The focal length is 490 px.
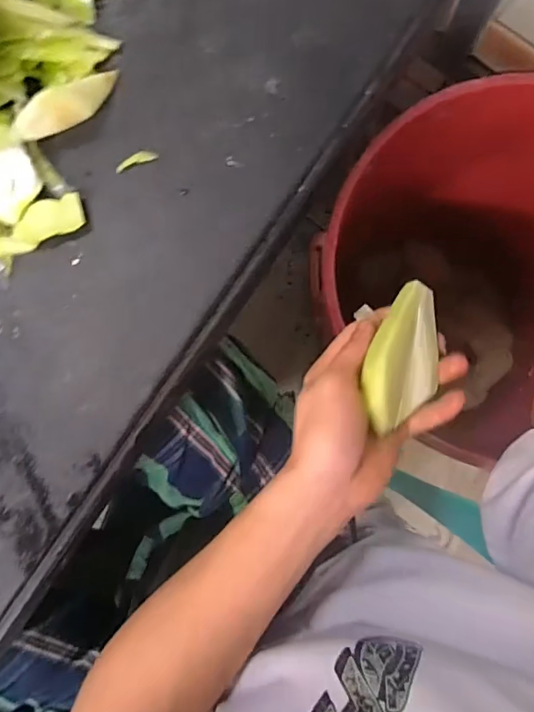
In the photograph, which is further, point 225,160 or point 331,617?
point 331,617

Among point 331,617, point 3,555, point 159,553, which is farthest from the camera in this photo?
point 159,553

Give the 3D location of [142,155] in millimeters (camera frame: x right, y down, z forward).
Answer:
(-88, -142, 345)

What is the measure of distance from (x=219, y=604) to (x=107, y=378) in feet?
0.541

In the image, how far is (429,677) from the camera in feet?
0.790

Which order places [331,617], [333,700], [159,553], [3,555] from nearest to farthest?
[333,700] → [3,555] → [331,617] → [159,553]

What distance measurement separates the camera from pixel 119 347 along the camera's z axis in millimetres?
328

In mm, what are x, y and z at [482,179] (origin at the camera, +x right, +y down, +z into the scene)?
(341, -279, 770)

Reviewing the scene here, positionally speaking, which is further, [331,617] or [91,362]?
[331,617]

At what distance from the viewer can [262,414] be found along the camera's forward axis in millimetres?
446

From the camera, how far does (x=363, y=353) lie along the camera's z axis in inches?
12.83

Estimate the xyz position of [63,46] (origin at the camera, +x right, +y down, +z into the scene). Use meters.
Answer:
(-0.142, -0.216, 0.339)

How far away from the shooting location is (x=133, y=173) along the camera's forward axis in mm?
344

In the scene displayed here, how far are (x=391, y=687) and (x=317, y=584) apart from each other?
0.529ft

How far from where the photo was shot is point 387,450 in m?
0.326

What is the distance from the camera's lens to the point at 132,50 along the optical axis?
0.352 metres

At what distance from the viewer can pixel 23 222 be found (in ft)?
1.098

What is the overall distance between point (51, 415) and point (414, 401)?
24.8 centimetres

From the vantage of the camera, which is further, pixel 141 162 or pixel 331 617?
pixel 331 617

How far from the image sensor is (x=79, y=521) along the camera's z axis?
1.087 feet

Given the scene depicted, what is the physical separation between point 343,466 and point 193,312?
0.142 m

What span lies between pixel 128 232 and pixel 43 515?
199mm

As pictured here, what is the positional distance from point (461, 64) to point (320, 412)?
2.956 ft
